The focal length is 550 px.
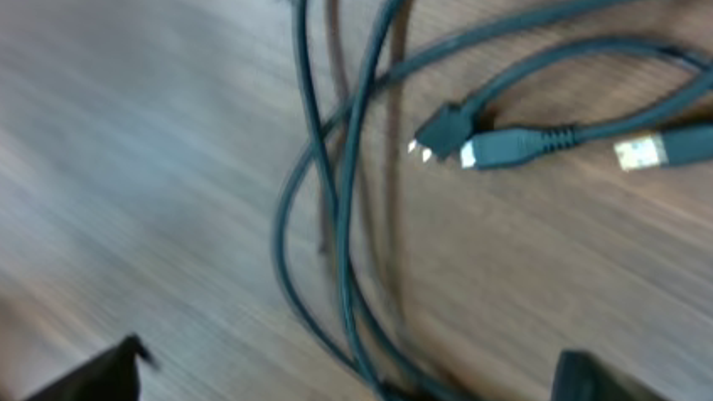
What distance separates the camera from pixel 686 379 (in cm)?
20.7

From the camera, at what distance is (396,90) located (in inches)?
8.59

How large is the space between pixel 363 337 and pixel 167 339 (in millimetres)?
130

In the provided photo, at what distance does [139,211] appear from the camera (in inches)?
11.81

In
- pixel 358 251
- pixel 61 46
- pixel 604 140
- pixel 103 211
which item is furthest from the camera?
pixel 103 211

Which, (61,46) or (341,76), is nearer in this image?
(341,76)

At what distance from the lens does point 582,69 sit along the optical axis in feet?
0.619

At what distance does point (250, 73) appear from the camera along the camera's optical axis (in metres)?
0.244

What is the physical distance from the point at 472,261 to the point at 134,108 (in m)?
0.185

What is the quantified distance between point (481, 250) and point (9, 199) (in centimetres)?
30.0

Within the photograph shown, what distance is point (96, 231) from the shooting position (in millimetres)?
320

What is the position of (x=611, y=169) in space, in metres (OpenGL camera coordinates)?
(0.091, 0.011, -0.195)

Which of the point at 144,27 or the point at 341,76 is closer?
the point at 341,76

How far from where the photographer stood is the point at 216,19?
0.242m

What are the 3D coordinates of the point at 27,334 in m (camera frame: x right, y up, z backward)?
(-0.231, -0.094, -0.384)

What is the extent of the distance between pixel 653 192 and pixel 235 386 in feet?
0.773

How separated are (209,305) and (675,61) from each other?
0.801 ft

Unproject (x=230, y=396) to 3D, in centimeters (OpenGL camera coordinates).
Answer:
(-7.2, -11.2, -31.6)

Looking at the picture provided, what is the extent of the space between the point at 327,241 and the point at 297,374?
0.266ft

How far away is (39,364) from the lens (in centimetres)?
39.0

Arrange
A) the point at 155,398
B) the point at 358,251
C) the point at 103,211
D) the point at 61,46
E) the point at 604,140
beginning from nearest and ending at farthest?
the point at 604,140 < the point at 358,251 < the point at 61,46 < the point at 103,211 < the point at 155,398

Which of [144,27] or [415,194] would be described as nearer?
[415,194]

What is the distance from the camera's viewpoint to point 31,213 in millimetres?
341
